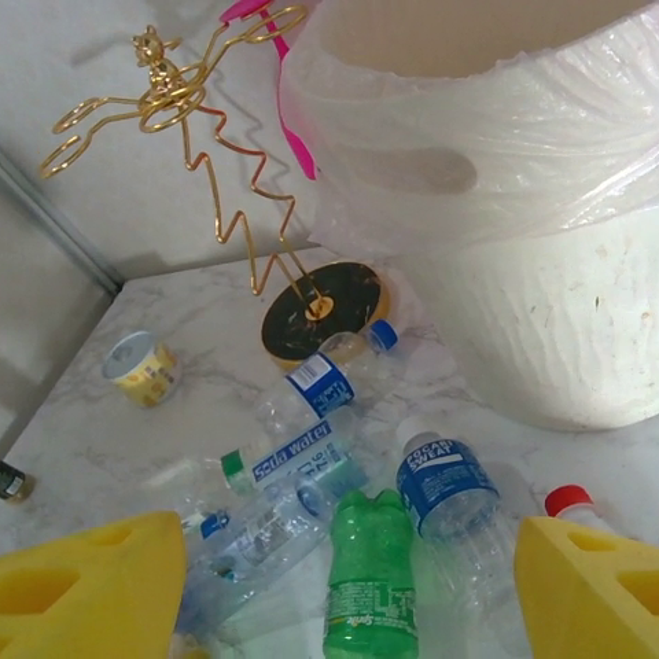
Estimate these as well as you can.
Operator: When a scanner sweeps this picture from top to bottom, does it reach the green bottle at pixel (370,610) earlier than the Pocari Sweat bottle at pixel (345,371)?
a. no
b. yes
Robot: a
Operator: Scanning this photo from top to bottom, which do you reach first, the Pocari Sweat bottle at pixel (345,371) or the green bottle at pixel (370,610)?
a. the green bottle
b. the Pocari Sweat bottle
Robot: b
